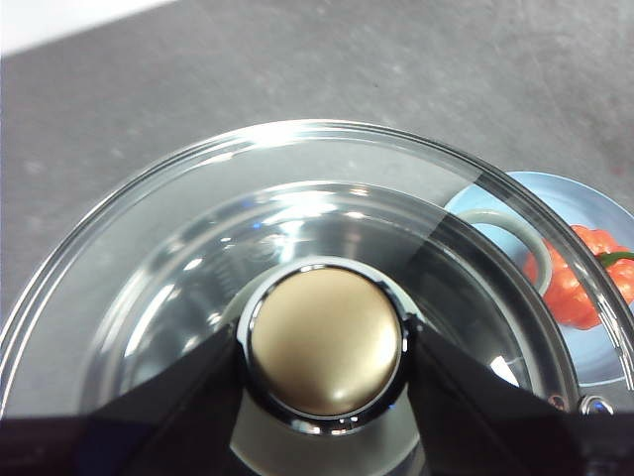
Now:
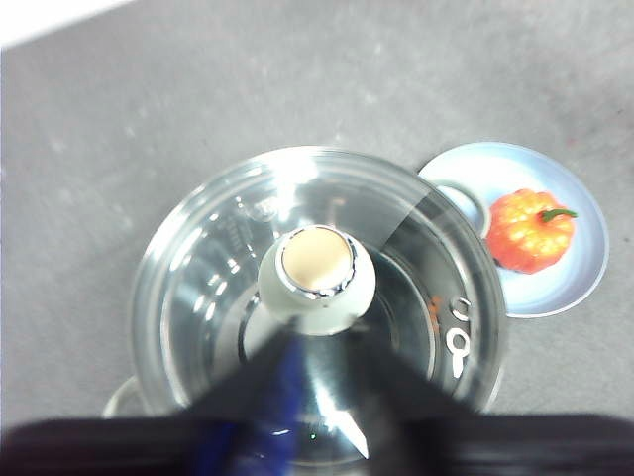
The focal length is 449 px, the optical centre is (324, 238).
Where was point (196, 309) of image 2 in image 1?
hidden
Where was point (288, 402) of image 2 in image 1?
on the gripper
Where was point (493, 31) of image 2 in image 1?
[523, 51]
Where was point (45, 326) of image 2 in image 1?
out of view
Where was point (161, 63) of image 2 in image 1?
[157, 80]
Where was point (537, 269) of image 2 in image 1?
[595, 323]
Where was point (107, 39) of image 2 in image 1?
[99, 54]
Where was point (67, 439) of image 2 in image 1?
on the gripper
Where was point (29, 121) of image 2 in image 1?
[5, 140]
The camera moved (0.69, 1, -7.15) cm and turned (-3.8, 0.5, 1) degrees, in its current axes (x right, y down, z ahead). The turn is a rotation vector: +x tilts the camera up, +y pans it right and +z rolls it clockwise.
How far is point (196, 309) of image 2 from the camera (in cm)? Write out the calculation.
Same point in image 1: hidden, so can't triangulate
Estimated depth ≈ 33.7 cm
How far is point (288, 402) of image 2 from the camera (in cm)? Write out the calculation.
Same point in image 1: it moves with the camera, so can't triangulate
Estimated depth ≈ 11.1 cm
